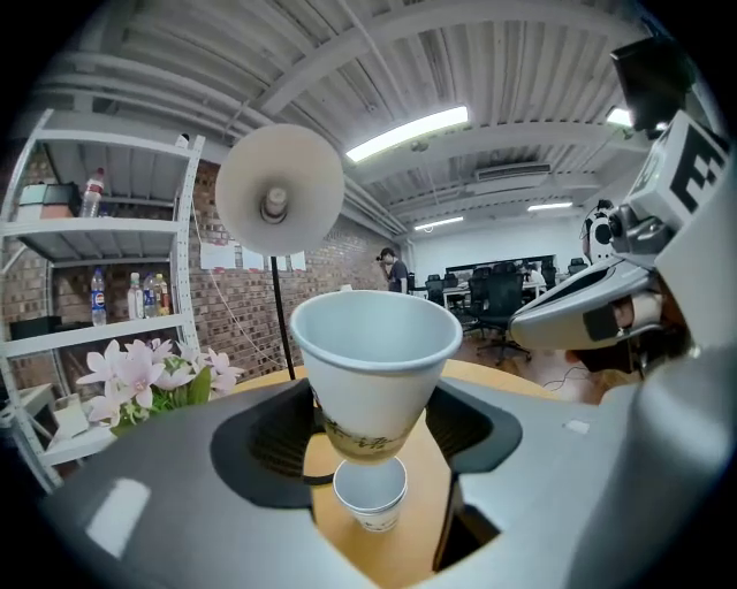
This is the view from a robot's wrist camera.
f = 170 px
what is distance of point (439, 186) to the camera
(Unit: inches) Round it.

119 inches

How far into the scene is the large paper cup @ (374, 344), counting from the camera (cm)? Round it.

12 centimetres

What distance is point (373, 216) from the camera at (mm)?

3514 millimetres

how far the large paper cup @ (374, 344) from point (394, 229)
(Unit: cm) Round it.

482 centimetres

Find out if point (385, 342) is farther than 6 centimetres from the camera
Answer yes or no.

Yes

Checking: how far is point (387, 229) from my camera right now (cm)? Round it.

455 centimetres

